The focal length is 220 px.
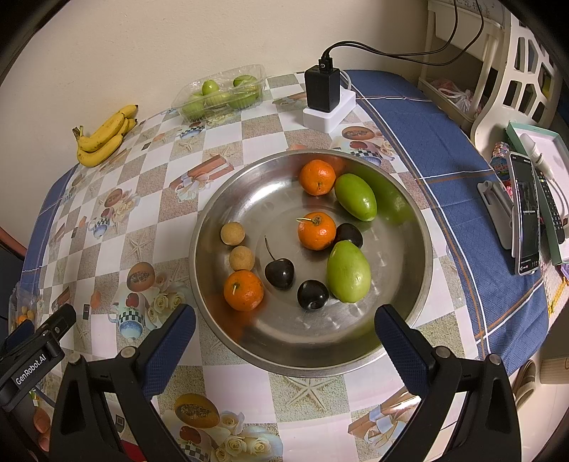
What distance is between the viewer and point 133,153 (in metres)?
0.356

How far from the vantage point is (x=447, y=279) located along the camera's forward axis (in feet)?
0.601

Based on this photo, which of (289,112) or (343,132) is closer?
(343,132)

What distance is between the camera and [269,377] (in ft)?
0.559

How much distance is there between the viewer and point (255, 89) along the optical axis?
319 mm

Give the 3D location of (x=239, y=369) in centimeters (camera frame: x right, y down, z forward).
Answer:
(-4.1, 11.6, 17.7)

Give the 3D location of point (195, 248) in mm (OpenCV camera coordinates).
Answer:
(-86, 4, 201)

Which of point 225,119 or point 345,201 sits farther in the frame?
point 225,119

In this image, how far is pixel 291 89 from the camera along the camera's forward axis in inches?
14.67

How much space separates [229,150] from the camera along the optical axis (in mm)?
303

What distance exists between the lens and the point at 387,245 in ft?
0.686

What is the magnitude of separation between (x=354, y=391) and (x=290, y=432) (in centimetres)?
7.0

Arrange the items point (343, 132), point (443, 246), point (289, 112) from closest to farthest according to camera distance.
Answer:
1. point (443, 246)
2. point (343, 132)
3. point (289, 112)

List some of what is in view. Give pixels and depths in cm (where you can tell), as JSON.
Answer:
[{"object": "stand", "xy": [496, 214]}, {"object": "steel bowl", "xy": [408, 284], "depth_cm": 17.7}, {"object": "white chair", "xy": [515, 71]}, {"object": "white block", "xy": [327, 121], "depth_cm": 27.6}]

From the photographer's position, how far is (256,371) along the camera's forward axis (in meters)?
0.174

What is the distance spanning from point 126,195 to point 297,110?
1.110 feet

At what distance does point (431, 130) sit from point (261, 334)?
16.27 inches

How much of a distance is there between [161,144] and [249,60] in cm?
28.7
